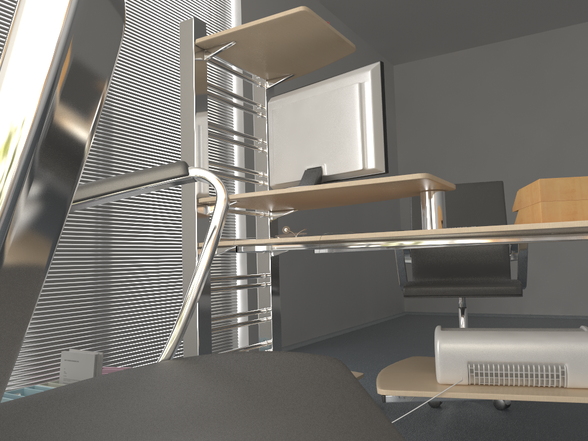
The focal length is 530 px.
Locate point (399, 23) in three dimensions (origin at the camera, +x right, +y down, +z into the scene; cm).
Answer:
(105, -197, 526)

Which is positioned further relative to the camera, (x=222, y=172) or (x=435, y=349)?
(x=222, y=172)

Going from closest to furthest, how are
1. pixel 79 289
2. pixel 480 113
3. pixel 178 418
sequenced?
1. pixel 178 418
2. pixel 79 289
3. pixel 480 113

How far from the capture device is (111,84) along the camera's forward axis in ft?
9.11

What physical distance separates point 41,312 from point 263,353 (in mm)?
2060

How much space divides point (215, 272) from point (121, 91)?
124 cm

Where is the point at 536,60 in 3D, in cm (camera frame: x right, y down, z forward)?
(257, -170, 557)

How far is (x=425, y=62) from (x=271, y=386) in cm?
629

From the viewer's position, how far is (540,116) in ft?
18.1

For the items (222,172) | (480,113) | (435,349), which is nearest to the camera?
(435,349)

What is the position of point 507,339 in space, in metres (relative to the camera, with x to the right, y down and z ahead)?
(0.60, 0.34, 1.49)

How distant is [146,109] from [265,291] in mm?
1354

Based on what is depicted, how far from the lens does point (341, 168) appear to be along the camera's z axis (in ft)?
5.83

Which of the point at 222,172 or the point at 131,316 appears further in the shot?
the point at 222,172

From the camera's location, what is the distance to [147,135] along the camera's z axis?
2.97 metres

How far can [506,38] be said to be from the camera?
5.69 metres

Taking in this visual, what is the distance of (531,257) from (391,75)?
2.62 meters

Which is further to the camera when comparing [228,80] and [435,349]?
[228,80]

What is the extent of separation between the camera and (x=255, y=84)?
2332mm

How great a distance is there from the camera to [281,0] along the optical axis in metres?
4.21

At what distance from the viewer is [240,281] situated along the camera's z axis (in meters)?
3.59

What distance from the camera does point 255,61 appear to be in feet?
6.94

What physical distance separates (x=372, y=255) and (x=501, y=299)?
1489mm
